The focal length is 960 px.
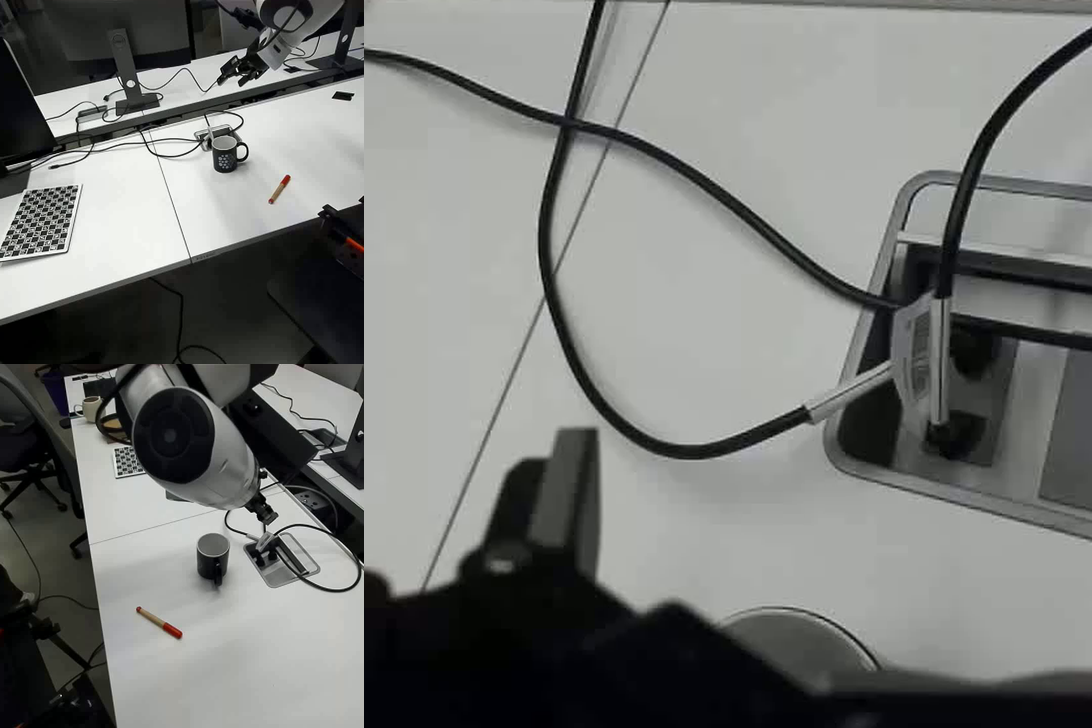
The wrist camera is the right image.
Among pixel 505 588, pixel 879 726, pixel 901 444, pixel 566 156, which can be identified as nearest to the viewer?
pixel 879 726

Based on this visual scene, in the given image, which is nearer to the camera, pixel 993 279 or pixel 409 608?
pixel 409 608

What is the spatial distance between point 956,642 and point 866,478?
77 mm

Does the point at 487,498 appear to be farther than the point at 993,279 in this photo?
Yes

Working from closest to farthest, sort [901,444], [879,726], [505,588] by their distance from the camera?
[879,726] → [505,588] → [901,444]

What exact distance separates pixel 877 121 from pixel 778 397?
152 millimetres

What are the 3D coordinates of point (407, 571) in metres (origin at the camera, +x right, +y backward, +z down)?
(-0.163, -0.481, 0.106)

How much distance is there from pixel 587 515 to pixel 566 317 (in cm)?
38.5

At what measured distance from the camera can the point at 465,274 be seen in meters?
0.538

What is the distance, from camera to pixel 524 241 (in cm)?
53.3

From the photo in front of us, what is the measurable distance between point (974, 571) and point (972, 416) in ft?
0.220

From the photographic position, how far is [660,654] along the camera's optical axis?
9.1cm

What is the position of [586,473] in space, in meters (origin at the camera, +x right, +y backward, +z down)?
(-0.020, -0.137, 0.016)

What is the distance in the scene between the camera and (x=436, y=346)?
526 millimetres

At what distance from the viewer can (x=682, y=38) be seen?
21.52 inches

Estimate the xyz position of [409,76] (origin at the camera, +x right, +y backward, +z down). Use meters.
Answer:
(-0.207, -0.610, -0.187)

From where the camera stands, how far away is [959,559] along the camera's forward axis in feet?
1.320

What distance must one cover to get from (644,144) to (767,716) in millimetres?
458

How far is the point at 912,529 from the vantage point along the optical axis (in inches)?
16.23

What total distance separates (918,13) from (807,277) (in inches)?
6.11

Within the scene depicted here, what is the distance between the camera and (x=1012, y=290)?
0.437m

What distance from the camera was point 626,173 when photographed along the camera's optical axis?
1.730ft
